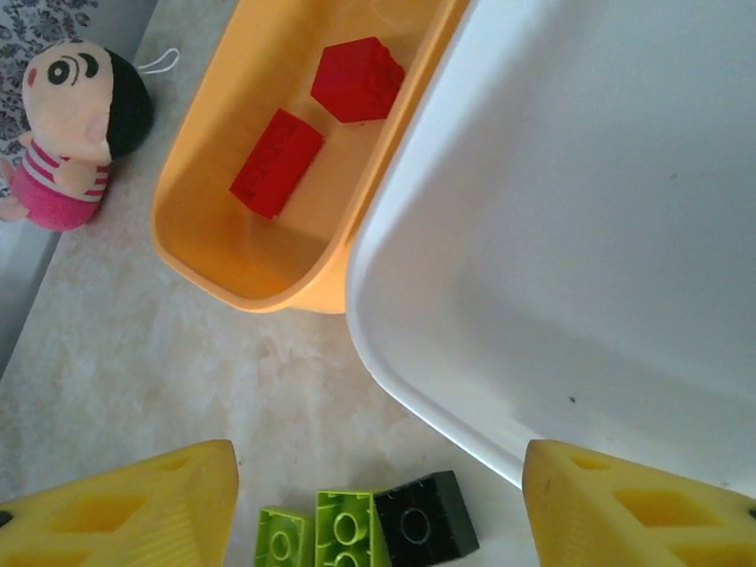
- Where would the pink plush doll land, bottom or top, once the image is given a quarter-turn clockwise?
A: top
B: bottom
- A
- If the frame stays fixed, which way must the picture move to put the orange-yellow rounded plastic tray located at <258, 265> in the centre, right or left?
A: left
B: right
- B
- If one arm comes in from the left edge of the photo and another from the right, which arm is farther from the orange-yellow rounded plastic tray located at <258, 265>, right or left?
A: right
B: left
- A
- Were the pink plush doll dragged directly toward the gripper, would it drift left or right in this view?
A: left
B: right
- B
